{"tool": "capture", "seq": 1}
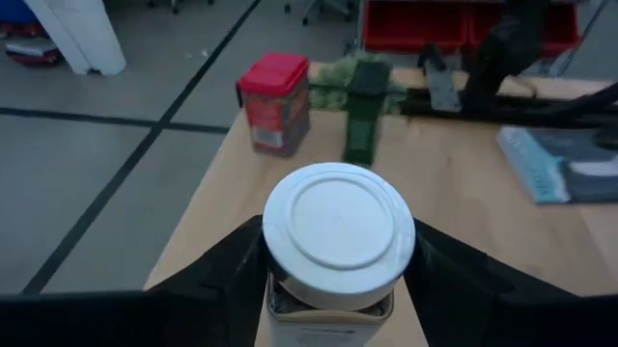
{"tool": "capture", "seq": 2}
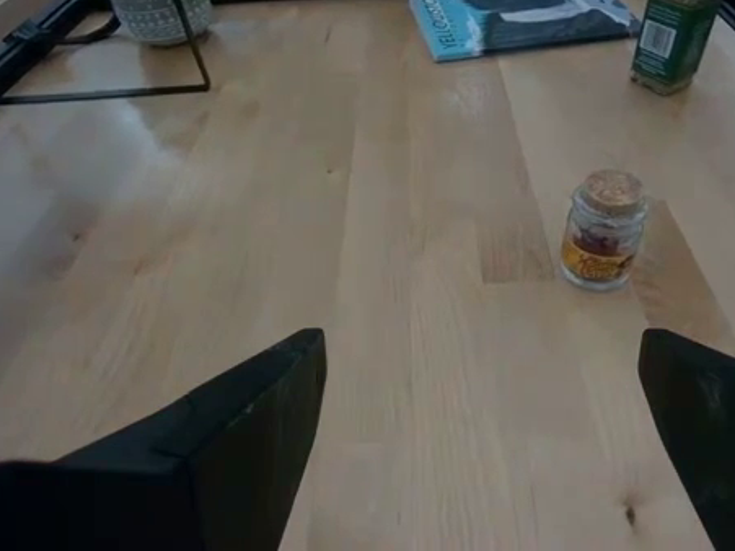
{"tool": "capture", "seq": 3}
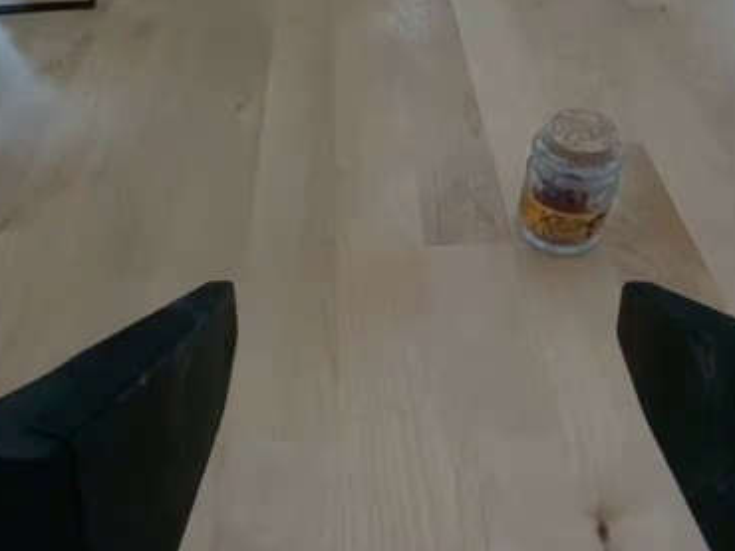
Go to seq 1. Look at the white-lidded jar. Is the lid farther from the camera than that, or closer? farther
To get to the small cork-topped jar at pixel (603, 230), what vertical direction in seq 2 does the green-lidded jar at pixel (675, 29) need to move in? down
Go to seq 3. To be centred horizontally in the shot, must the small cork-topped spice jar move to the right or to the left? left
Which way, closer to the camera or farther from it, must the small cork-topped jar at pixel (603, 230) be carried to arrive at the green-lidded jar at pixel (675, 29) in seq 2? farther
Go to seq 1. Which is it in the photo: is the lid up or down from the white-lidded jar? up
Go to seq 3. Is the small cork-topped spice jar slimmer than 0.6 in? no
